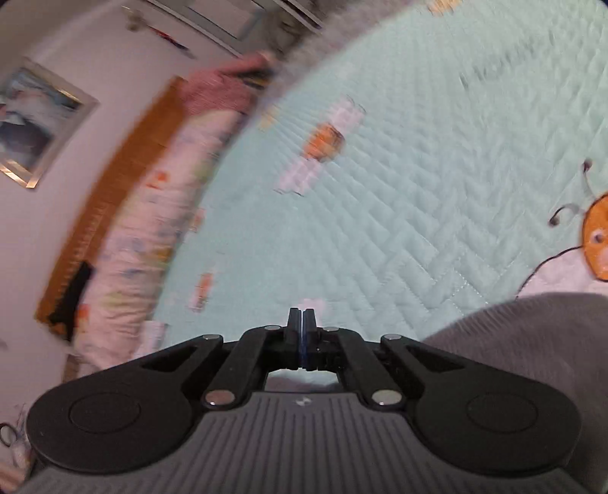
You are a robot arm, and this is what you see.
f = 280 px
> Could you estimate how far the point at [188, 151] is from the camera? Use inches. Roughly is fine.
39 in
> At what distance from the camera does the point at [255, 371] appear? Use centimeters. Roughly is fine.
7 cm
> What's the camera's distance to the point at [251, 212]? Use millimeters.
534 mm
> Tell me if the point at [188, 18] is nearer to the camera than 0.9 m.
no
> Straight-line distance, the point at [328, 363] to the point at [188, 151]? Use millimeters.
1094 mm
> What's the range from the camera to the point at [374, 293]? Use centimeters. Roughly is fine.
23 cm
